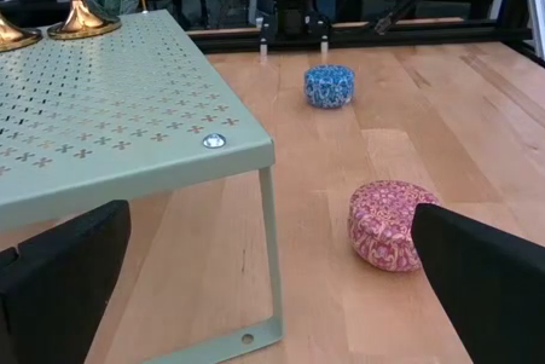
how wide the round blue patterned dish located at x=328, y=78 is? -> 5.9 cm.
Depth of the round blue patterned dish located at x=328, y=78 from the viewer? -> 48.7 cm.
